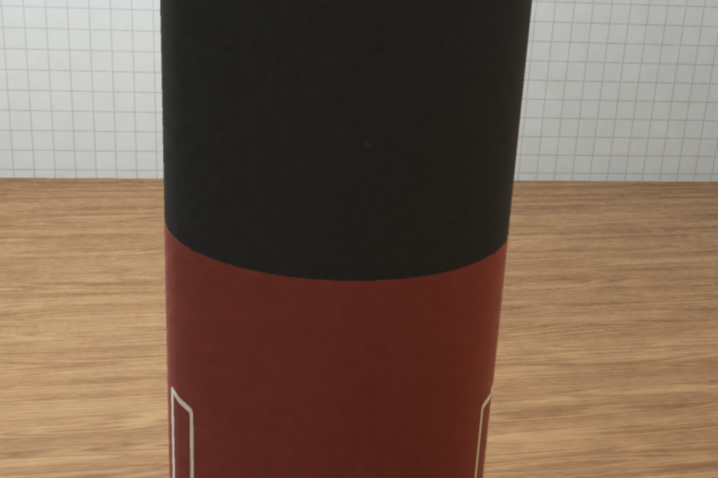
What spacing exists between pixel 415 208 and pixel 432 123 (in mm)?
19

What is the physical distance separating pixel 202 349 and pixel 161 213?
2446 mm

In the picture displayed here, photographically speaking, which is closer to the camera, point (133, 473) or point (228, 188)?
point (228, 188)

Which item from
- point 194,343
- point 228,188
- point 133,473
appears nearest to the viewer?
point 228,188

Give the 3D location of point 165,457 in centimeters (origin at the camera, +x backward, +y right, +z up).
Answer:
(-154.2, -29.7, -33.6)

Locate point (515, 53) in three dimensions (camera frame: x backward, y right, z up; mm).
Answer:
(-224, 35, 42)

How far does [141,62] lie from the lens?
2.81 meters

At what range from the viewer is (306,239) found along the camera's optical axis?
8.49 inches

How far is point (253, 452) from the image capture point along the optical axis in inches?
9.34

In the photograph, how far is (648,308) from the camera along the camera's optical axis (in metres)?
2.18

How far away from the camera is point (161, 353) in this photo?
1.87m

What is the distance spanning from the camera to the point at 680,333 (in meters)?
2.07

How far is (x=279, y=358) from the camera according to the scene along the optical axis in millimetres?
227

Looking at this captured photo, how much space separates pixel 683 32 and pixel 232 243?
9.870 feet

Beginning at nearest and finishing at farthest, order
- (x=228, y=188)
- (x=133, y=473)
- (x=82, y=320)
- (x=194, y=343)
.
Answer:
(x=228, y=188), (x=194, y=343), (x=133, y=473), (x=82, y=320)

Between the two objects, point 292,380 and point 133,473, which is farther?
point 133,473

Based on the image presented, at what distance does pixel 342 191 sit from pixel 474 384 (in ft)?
0.22

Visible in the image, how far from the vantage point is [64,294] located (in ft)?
6.91

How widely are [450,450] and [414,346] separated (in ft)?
0.11

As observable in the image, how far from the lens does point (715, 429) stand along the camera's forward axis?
170.2 centimetres

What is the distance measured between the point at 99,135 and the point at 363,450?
275.1 centimetres

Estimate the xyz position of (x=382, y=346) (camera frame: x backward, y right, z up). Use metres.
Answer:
(-0.226, 0.005, -0.024)
